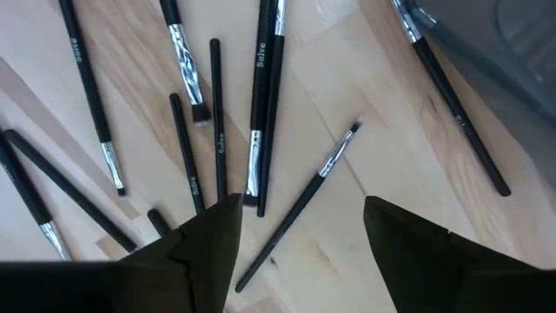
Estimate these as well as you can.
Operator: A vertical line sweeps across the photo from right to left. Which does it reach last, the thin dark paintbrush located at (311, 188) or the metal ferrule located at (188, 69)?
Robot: the metal ferrule
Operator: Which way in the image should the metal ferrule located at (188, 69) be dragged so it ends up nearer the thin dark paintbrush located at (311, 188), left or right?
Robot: right
